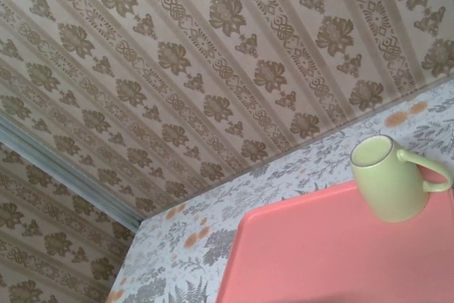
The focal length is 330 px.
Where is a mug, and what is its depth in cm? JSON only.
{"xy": [393, 187], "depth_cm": 40.3}
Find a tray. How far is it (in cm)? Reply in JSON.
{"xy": [316, 266], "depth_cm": 48.7}
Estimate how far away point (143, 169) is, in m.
0.886
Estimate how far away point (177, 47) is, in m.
0.623
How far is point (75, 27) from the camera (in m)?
0.619
